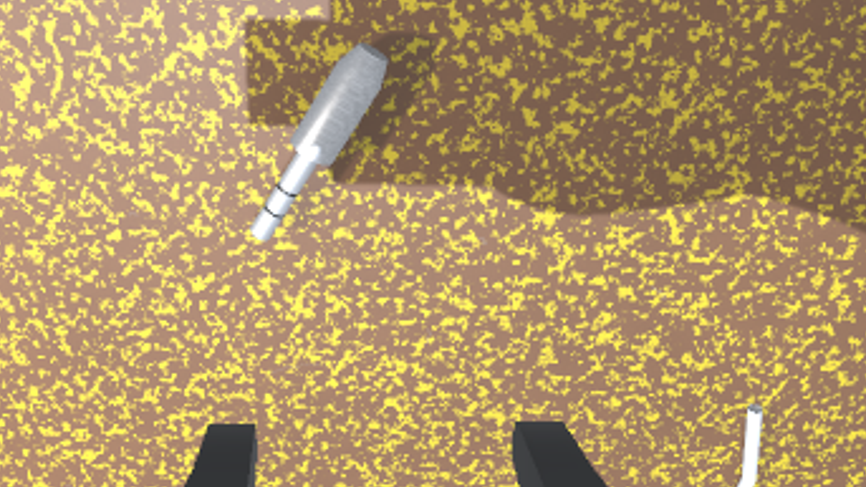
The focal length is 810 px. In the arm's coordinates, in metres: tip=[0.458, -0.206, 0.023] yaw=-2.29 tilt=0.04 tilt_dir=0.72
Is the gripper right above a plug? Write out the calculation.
Plug: pixel (324, 129)
Where the gripper would land: (368, 139)
Gap right in the picture: about -0.012 m
Gap up in the picture: about 0.008 m
Picture right, in the arm's axes = (cos(yaw), sin(yaw)) = (cos(-2.29), sin(-2.29)) = (-0.659, -0.752)
Picture up, in the arm's axes = (-sin(yaw), cos(yaw)) = (0.752, -0.659)
Move = gap right * picture right + gap up * picture up = -0.012 * (-0.659, -0.752) + 0.008 * (0.752, -0.659) = (0.014, 0.004) m
Goal = tip + move = (0.458, -0.206) + (0.014, 0.004) = (0.472, -0.202) m
Length of the move = sqrt(0.014^2 + 0.004^2) = 0.015 m
Lined up (within 0.02 m)? 0.015 < 0.02, so yes
